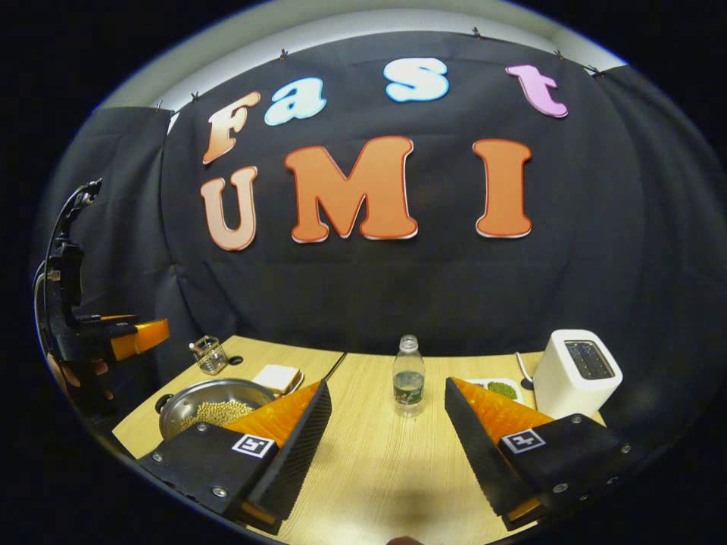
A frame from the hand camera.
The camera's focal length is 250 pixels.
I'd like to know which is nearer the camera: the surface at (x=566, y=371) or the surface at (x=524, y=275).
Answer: the surface at (x=566, y=371)
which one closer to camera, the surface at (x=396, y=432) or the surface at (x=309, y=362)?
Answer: the surface at (x=396, y=432)
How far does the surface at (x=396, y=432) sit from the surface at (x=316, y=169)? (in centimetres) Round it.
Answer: about 73cm
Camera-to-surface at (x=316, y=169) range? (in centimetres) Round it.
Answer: about 58cm
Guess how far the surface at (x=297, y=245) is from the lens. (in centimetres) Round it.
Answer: about 68cm
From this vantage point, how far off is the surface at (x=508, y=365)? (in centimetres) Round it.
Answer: about 53cm
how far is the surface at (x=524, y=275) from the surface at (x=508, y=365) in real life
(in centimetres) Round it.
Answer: about 29cm
